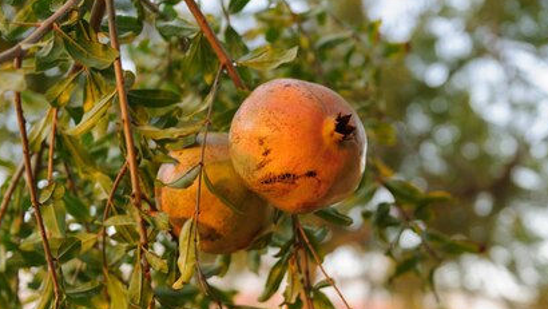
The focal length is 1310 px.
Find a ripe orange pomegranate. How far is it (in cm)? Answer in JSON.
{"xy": [298, 145], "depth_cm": 76.7}
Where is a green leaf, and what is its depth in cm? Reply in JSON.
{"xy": [186, 253], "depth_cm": 74.4}
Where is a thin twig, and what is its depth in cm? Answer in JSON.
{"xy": [141, 228], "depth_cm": 76.5}
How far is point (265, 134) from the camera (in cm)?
76.8
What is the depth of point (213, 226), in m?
0.811
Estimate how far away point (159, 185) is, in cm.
82.2
